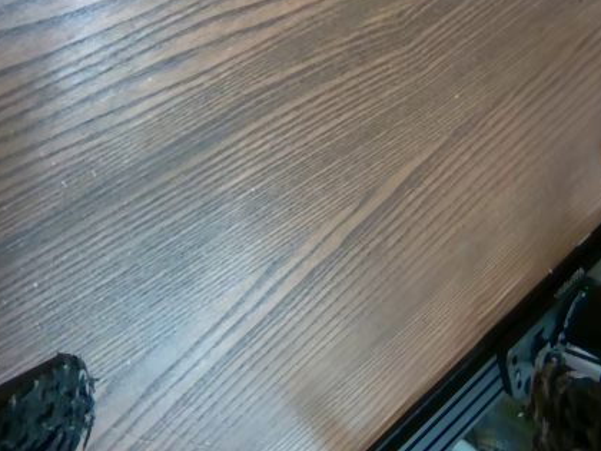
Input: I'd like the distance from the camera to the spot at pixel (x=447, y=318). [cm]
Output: 38.2 cm
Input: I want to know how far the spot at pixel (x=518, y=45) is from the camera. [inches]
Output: 12.8 in
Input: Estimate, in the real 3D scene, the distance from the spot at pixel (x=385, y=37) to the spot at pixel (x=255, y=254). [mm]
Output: 146 mm
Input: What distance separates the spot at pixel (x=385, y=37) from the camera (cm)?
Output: 26.6 cm
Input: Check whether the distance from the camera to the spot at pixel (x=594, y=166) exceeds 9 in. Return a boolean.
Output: true
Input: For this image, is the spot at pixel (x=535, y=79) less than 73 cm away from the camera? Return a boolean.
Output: true
